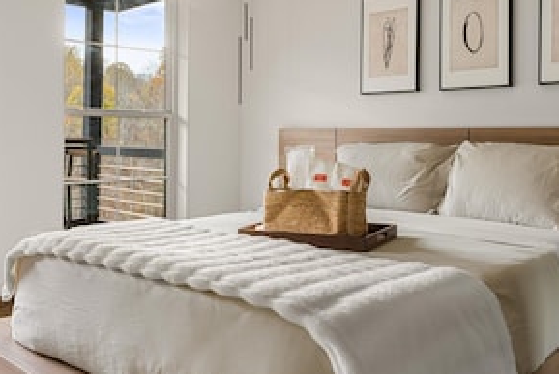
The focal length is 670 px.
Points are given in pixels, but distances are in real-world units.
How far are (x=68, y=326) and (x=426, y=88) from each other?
8.17 ft

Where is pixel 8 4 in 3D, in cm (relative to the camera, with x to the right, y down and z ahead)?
(-148, -100, 363)

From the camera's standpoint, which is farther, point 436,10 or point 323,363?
point 436,10

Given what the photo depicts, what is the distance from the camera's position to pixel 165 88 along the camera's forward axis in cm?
467

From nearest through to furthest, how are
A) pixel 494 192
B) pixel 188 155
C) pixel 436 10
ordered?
1. pixel 494 192
2. pixel 436 10
3. pixel 188 155

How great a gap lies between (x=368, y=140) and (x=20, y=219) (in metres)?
2.06

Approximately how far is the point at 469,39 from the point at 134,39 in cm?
219

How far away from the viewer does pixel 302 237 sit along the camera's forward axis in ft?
7.83

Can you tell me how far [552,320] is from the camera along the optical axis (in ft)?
7.17

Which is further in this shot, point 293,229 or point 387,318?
point 293,229

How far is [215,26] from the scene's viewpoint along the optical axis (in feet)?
15.7

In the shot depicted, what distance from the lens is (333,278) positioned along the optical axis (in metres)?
1.81

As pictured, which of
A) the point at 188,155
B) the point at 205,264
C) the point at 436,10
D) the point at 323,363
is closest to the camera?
the point at 323,363

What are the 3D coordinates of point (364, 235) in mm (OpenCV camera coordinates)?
(299, 165, 2346)

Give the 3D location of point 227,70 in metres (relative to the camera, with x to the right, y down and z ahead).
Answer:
(-0.38, -0.86, 4.89)

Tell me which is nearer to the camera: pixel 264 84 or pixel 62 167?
pixel 62 167

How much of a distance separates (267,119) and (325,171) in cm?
214

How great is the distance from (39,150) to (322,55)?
1863mm

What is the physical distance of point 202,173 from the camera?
15.7 feet

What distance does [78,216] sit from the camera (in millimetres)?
4196

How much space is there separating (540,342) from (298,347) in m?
0.95

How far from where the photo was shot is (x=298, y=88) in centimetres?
456

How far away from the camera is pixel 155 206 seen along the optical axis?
4.68 m
